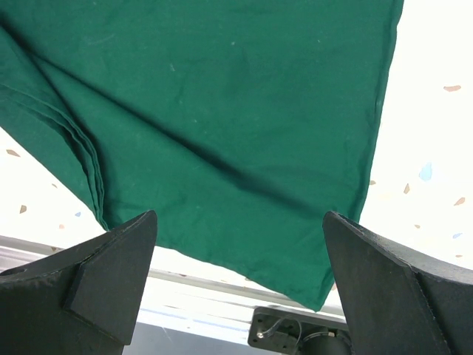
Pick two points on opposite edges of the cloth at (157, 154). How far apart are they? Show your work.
True size ~ 35.2 cm
Endpoints: (33, 154), (372, 154)
Size in pixels = 372 - 33 = 339 px
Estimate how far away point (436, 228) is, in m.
0.300
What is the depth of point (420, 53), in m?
0.233
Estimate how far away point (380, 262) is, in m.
0.088
